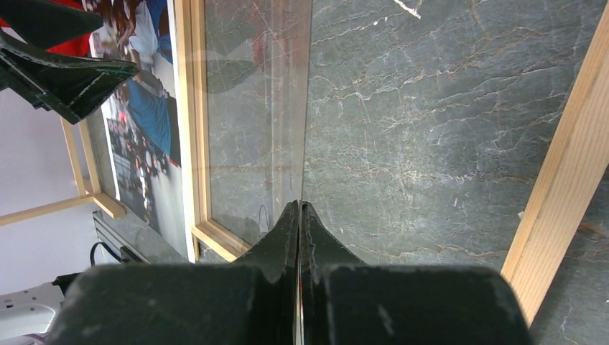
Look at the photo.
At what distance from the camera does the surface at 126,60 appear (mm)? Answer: Roughly 438 mm from the viewpoint.
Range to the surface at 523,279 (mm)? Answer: That's 160 mm.
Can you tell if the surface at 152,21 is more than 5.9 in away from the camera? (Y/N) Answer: Y.
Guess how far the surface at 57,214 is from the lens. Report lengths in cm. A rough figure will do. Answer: The surface at 57,214 sits about 77 cm away.
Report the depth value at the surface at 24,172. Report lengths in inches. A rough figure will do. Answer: The depth is 27 in.
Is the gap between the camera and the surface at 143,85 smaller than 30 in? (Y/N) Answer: Y.
